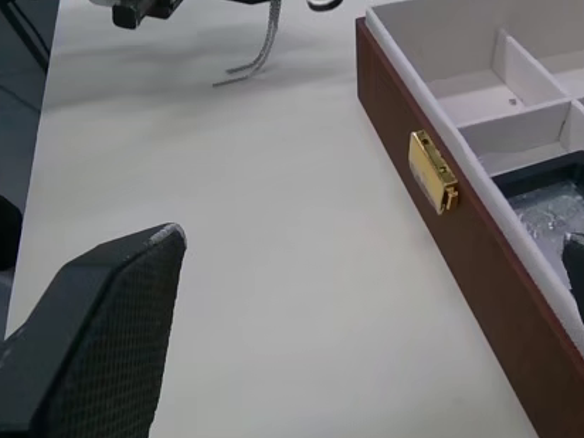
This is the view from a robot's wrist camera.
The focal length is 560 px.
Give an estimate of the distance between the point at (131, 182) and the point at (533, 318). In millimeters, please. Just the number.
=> 210
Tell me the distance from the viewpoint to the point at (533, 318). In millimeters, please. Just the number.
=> 166
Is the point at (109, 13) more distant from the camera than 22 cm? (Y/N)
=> Y
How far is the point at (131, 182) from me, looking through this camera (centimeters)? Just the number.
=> 29.5
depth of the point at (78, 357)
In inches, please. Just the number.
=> 2.5
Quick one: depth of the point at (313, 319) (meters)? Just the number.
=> 0.226
